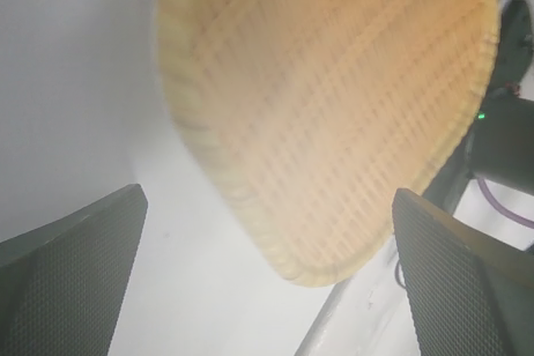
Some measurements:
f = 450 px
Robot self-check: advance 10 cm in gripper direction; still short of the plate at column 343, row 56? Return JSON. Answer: {"value": false}
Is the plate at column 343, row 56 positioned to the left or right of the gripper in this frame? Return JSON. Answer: {"value": "right"}
